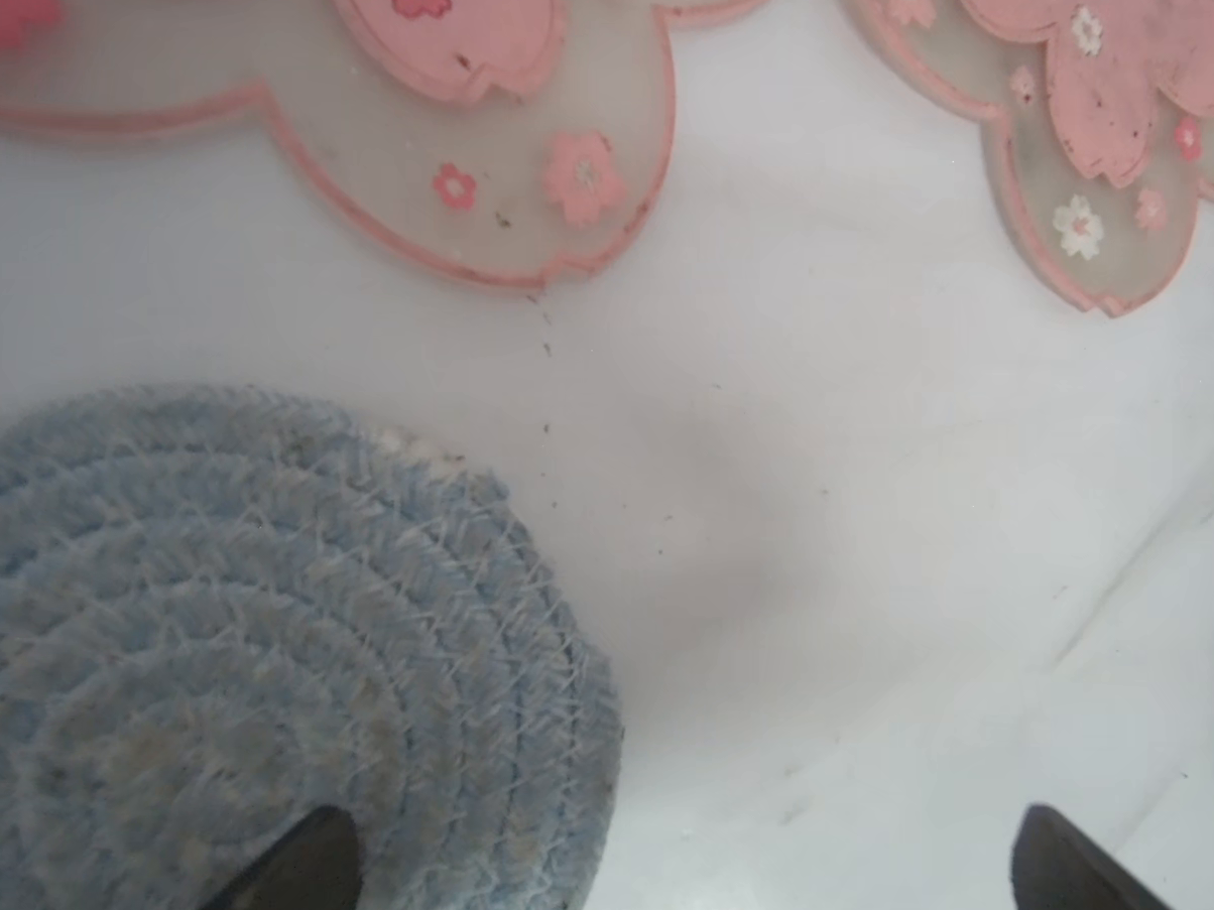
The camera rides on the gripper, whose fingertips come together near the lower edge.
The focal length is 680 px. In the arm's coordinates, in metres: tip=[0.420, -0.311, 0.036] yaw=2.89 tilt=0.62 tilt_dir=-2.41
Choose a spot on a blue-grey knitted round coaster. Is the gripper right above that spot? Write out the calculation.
Blue-grey knitted round coaster: pixel (174, 617)
Going straight down, the gripper lands at: (625, 783)
Gap right in the image ≈ -0.065 m
Gap up in the image ≈ 0.032 m
Image right, in the arm's axes = (cos(yaw), sin(yaw)) = (cos(2.89), sin(2.89)) = (-0.969, 0.249)
Image up, in the arm's axes = (-sin(yaw), cos(yaw)) = (-0.249, -0.969)
Move = gap right × image right + gap up × image up = -0.065 × (-0.969, 0.249) + 0.032 × (-0.249, -0.969) = (0.055, -0.047) m
Goal = tip + move = (0.420, -0.311) + (0.055, -0.047) = (0.475, -0.358) m
Distance to move = √(0.055² + (-0.047)²) = 0.072 m
Lined up (within 0.02 m)? 0.072 ≥ 0.02, so no
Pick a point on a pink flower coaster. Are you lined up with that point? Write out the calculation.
Pink flower coaster: pixel (1075, 8)
Going straight down, the gripper lands at: (625, 783)
Gap right in the image ≈ 0.108 m
Gap up in the image ≈ 0.153 m
Image right, in the arm's axes = (cos(yaw), sin(yaw)) = (cos(2.89), sin(2.89)) = (-0.969, 0.249)
Image up, in the arm's axes = (-sin(yaw), cos(yaw)) = (-0.249, -0.969)
Move = gap right × image right + gap up × image up = 0.108 × (-0.969, 0.249) + 0.153 × (-0.249, -0.969) = (-0.143, -0.121) m
Goal = tip + move = (0.420, -0.311) + (-0.143, -0.121) = (0.277, -0.432) m
Distance to move = √((-0.143)² + (-0.121)²) = 0.187 m
Lined up (within 0.02 m)? 0.187 ≥ 0.02, so no
